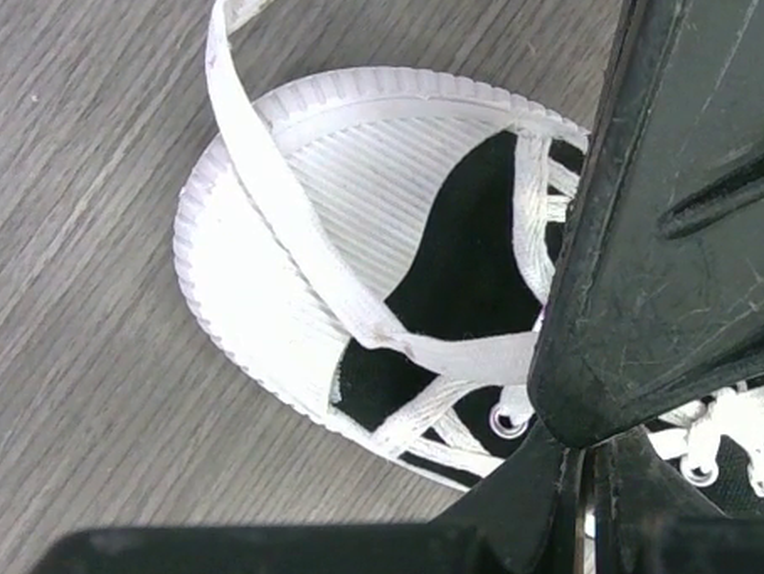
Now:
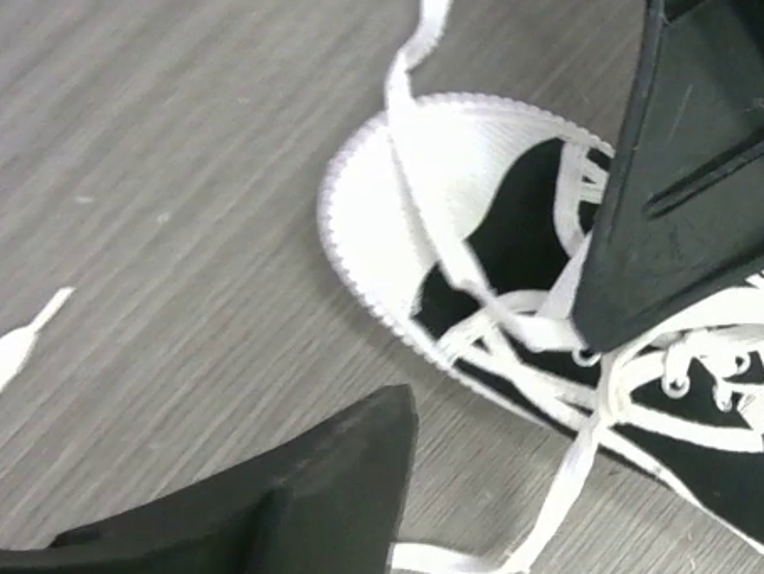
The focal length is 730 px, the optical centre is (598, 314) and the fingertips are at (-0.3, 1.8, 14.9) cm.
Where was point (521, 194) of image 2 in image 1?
[462, 219]
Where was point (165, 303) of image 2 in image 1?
out of view
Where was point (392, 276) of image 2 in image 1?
[294, 361]
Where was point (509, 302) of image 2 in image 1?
[460, 375]
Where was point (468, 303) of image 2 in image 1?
[405, 382]
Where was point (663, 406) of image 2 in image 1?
[685, 497]
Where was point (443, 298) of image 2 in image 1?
[369, 379]
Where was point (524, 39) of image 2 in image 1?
out of view
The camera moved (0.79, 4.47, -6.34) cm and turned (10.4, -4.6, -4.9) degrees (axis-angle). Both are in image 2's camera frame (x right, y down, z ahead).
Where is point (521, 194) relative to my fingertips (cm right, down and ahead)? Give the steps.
In image 1: (462, 219)
Lens distortion: small
With the camera's turn undone = (462, 219) rotated by (-10.4, 4.6, 4.9) degrees = (526, 344)
Disparity in y = 344 − 194 = 150 px
Pixels from centre = 344 − 314 = 30 px
Depth = (focal length × move down − pixels from centre × move ahead) ÷ disparity = (730 × 4.47 − 30 × (-6.34)) ÷ 150 = (3263.1 − (-190.2)) ÷ 150 = 3453.3 ÷ 150 = 23.0 cm
Right of the camera = (x − centre x) × depth ÷ focal length = (521 − 598) × 23.0 ÷ 730 = -2.4 cm
Down from the camera = (y − centre y) × depth ÷ focal length = (194 − 314) × 23.0 ÷ 730 = -3.8 cm
Offset = (right, down, depth) − fingertips = (-2.4, -3.8, 23.0) − (-0.3, 1.8, 14.9) = (-2.1, -5.6, 8.1) cm
Between the fingers? no
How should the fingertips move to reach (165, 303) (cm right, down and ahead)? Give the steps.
In image 1: out of view, so can't triangulate
Estimated depth ≈ 24.6 cm
Right of the camera ≈ -14.8 cm
Down from the camera ≈ -0.4 cm
Offset = (right, down, depth) − fingertips = (-14.8, -0.4, 24.6) − (-0.3, 1.8, 14.9) = (-14.5, -2.2, 9.7) cm
Between the fingers? no
